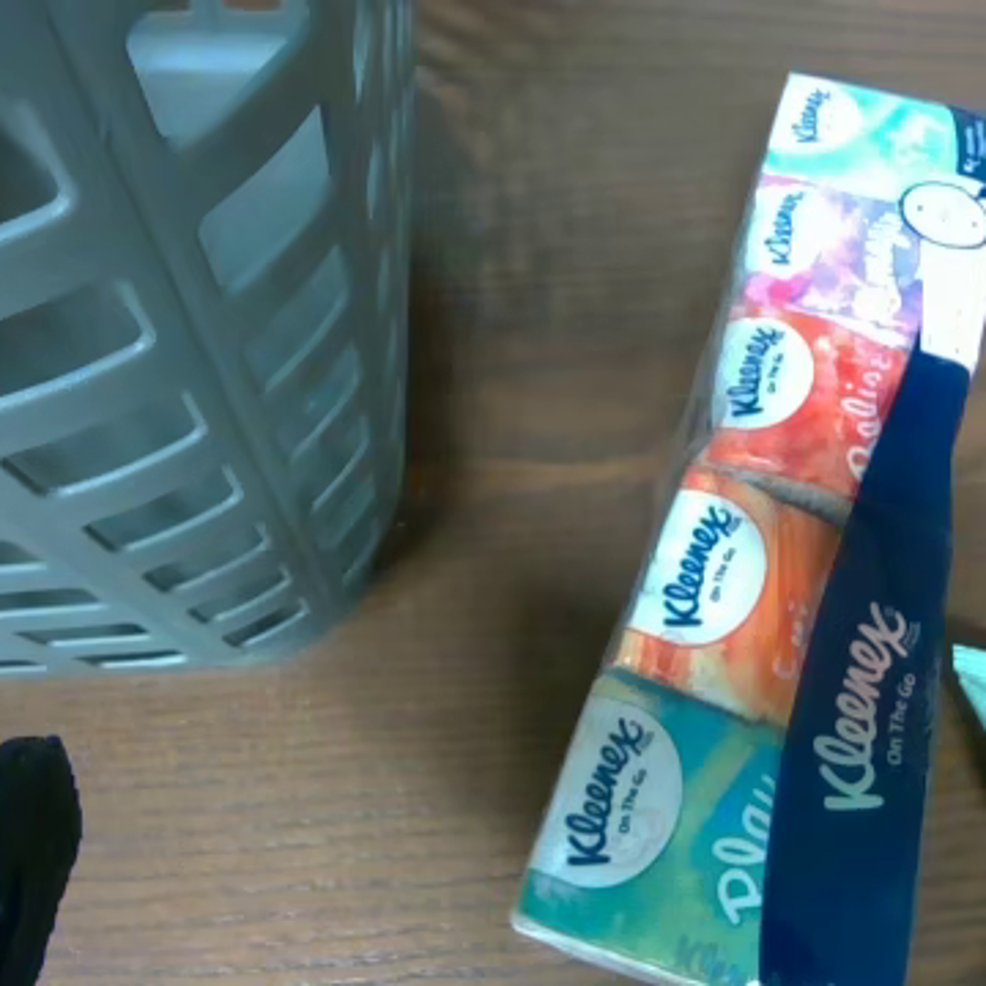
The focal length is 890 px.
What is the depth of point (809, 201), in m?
0.255
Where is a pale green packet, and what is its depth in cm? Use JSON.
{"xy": [647, 861], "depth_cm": 16.9}
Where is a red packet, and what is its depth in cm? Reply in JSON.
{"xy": [740, 562], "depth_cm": 19.6}
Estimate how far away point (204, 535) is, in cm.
14.3
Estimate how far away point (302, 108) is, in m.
0.097
